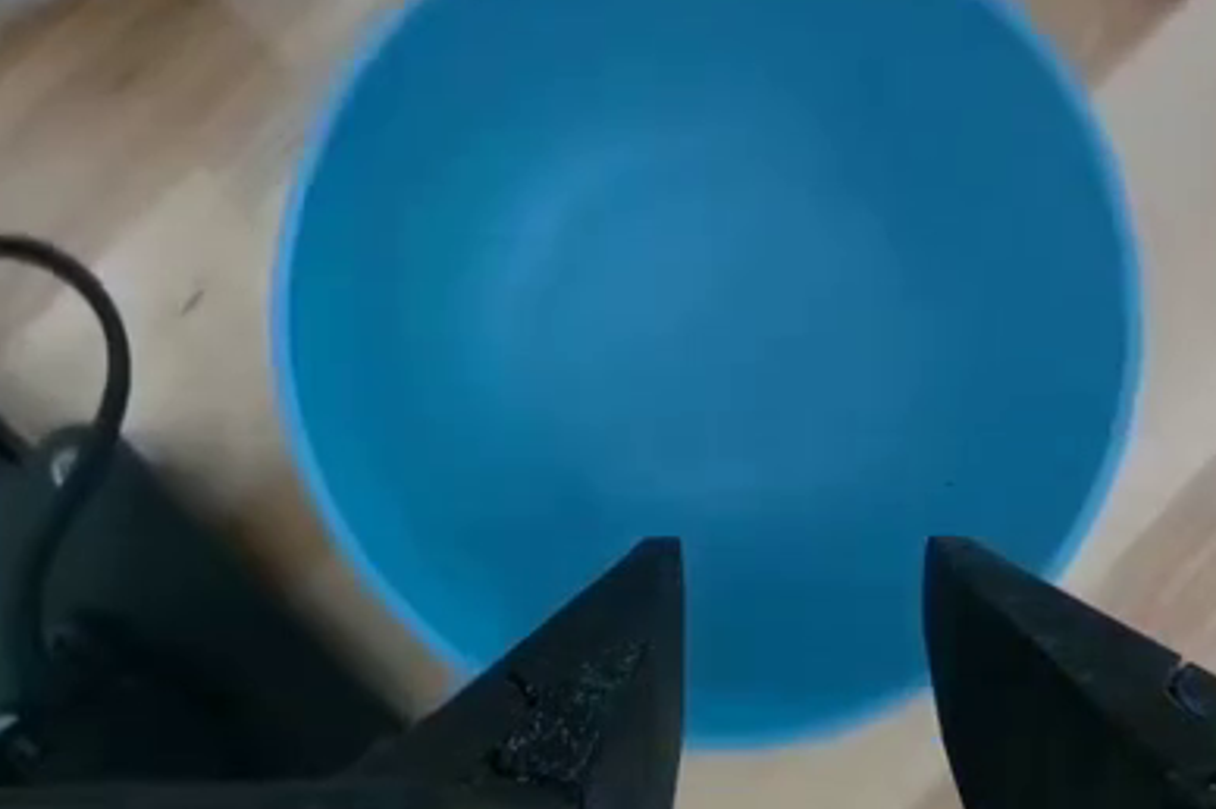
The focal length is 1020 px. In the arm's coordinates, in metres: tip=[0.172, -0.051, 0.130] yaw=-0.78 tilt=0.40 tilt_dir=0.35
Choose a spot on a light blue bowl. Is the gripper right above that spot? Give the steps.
Light blue bowl: at (706, 305)
Where the gripper would land: (656, 495)
Error right in the picture ≈ 0.012 m
Error up in the picture ≈ 0.046 m
Picture right, in the arm's axes = (cos(yaw), sin(yaw)) = (cos(-0.78), sin(-0.78)) = (0.711, -0.703)
Picture up, in the arm's axes = (-sin(yaw), cos(yaw)) = (0.703, 0.711)
Move = error right × picture right + error up × picture up = 0.012 × (0.711, -0.703) + 0.046 × (0.703, 0.711) = (0.041, 0.024) m
Goal = tip + move = (0.172, -0.051) + (0.041, 0.024) = (0.213, -0.027) m
Distance to move = √(0.041² + 0.024²) = 0.048 m
Lined up (within 0.02 m)? 0.048 ≥ 0.02, so no
